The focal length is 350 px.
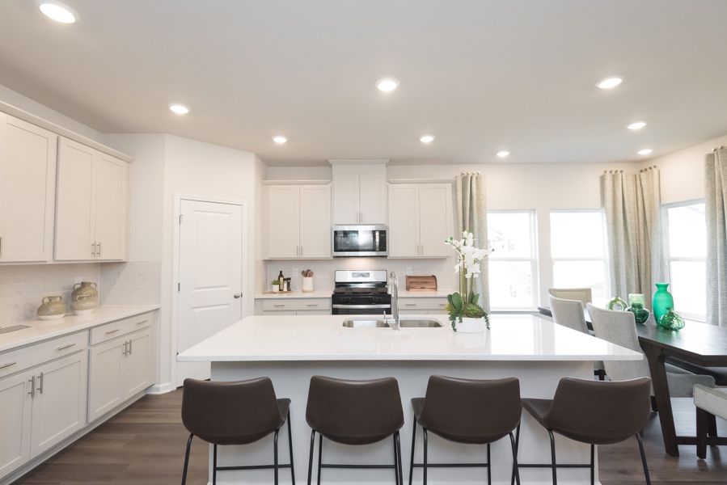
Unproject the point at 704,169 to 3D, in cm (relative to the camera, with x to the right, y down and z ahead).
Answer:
(385, -83, 396)

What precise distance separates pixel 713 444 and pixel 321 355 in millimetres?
2751

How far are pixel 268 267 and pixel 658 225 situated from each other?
5.29m

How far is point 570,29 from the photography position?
203cm

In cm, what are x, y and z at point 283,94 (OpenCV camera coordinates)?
(-65, -120, 285)

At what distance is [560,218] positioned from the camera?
16.6 ft

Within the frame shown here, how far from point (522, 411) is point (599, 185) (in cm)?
420

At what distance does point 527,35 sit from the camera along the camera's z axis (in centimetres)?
209

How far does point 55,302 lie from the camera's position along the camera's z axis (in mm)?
2791

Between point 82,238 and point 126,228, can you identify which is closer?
point 82,238

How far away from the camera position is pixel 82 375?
103 inches

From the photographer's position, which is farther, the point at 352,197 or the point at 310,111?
the point at 352,197

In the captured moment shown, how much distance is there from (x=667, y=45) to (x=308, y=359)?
9.38ft

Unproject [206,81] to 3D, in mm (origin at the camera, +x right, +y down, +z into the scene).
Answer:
(-1170, -1204, 2617)

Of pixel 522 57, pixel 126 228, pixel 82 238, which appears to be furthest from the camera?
pixel 126 228

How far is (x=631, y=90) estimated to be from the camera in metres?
2.79

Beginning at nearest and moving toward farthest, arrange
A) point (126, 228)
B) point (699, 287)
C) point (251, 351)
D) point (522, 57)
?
point (251, 351), point (522, 57), point (126, 228), point (699, 287)

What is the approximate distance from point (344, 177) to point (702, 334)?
383 cm

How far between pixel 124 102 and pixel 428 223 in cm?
352

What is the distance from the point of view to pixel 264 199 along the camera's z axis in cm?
473

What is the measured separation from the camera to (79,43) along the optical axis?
2.13m

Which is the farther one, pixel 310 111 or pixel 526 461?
pixel 310 111

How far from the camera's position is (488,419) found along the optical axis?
157 centimetres
